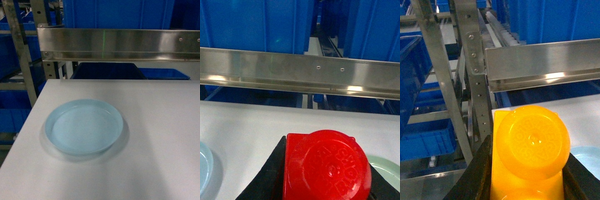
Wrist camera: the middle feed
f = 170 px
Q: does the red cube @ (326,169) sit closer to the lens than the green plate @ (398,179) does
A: Yes.
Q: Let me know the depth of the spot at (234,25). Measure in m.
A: It's roughly 0.369 metres from the lens.
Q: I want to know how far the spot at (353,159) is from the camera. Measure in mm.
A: The camera is 62 millimetres from the spot at (353,159).
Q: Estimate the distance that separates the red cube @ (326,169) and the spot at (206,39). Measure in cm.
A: About 43.1 centimetres, straight-line.
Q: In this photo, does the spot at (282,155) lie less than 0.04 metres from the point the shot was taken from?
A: No.
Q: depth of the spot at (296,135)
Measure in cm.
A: 8.5 centimetres or so.
